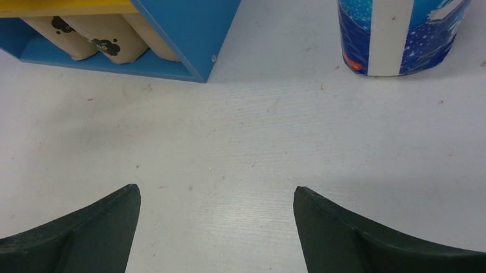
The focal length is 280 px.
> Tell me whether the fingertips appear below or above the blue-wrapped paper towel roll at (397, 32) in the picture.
The fingertips appear below the blue-wrapped paper towel roll at (397, 32) in the picture.
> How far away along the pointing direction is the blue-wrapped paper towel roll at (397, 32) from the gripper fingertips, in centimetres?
14.6 centimetres.
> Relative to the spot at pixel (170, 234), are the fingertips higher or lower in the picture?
The fingertips are higher in the picture.
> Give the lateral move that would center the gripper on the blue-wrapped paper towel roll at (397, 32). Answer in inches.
Maybe 5.9 inches right.
